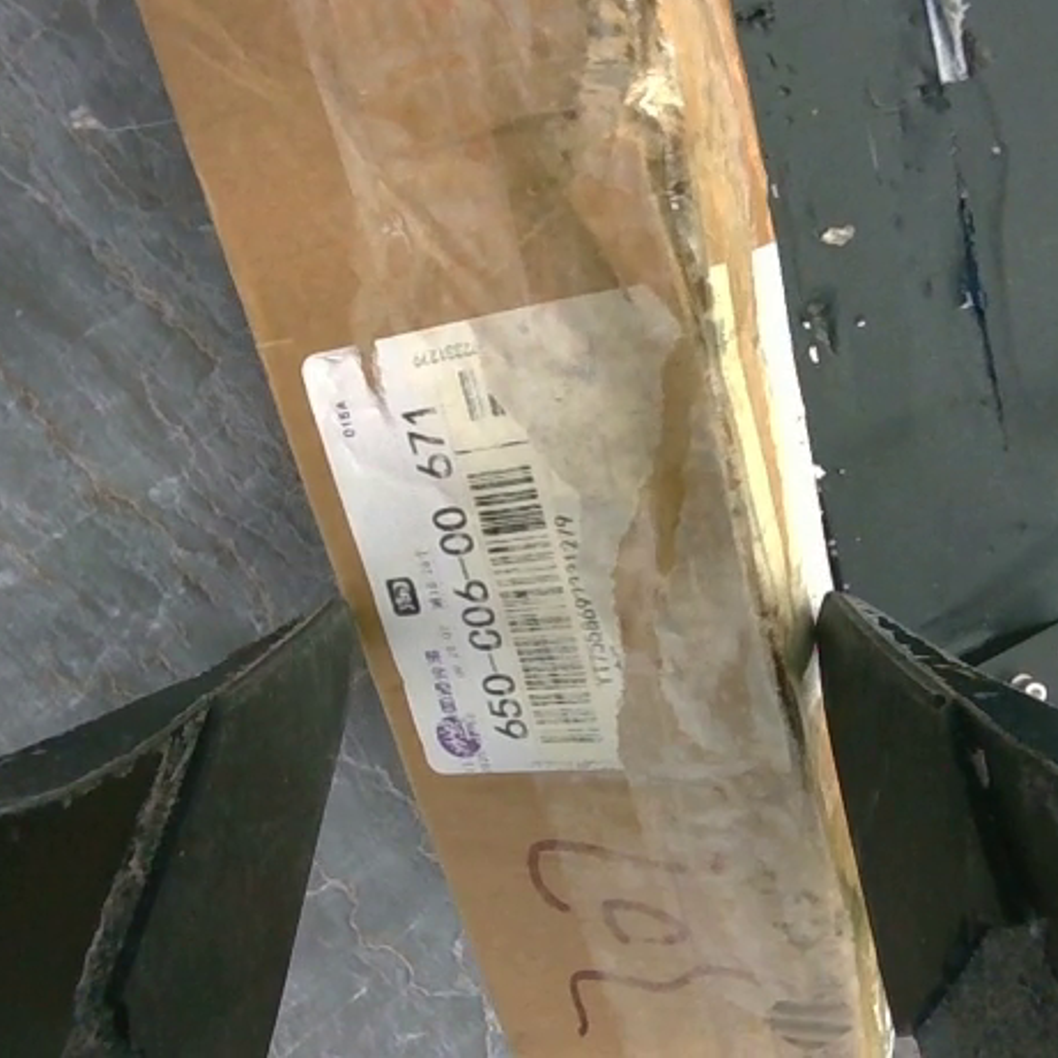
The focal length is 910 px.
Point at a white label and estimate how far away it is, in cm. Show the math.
Pixel: (468, 527)
Endpoints: (407, 335), (547, 768)
Span in pixels = √((547 − 407)² + (768 − 335)²) = 455 px
True span ≈ 7.1 cm
Depth = focal length × true span ÷ span in pixels = 910 × 7.1 ÷ 455 = 14.2 cm
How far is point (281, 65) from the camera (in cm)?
12.1
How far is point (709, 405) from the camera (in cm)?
12.0
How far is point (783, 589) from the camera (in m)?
0.13
